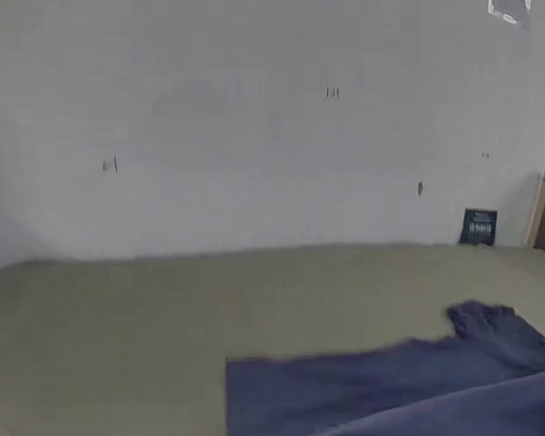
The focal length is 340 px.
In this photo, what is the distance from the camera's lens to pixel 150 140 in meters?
0.948

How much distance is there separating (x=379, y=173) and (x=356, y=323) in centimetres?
60.9

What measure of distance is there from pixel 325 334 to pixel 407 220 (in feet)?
2.312

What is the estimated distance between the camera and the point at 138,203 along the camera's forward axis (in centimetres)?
98.3

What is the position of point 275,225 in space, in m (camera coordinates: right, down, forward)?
(0.009, 0.023, 1.066)

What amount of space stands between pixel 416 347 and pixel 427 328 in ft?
0.262

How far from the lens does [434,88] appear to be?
1022 millimetres

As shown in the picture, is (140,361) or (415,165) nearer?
(140,361)

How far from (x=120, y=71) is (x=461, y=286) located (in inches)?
42.88

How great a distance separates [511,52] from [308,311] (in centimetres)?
122.5

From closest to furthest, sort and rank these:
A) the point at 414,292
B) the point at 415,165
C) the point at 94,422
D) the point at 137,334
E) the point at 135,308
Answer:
the point at 94,422, the point at 137,334, the point at 135,308, the point at 414,292, the point at 415,165

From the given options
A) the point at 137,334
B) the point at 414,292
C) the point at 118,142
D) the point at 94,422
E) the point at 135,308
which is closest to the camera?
the point at 94,422

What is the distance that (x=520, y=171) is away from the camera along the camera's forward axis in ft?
3.756

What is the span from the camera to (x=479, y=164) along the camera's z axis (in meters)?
1.119

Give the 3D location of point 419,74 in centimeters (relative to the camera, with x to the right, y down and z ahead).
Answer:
(45.1, -48.9, 100.3)

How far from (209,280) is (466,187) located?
96.4cm

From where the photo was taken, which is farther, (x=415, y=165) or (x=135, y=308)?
(x=415, y=165)

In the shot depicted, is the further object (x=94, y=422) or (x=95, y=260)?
(x=95, y=260)

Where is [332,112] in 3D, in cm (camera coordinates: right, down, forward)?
(17.0, -32.3, 100.3)

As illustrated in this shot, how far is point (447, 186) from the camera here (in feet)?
3.685

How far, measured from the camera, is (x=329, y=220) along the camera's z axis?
1087 millimetres

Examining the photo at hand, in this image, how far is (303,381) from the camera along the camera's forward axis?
450mm

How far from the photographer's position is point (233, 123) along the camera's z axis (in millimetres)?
971
